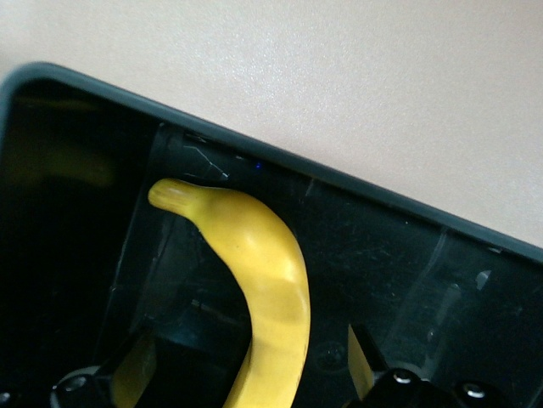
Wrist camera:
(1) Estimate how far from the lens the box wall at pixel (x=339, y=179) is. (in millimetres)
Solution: 105 millimeters
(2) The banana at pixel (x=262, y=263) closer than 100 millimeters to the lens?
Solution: no
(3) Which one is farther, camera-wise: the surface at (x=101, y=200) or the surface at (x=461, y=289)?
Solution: the surface at (x=461, y=289)
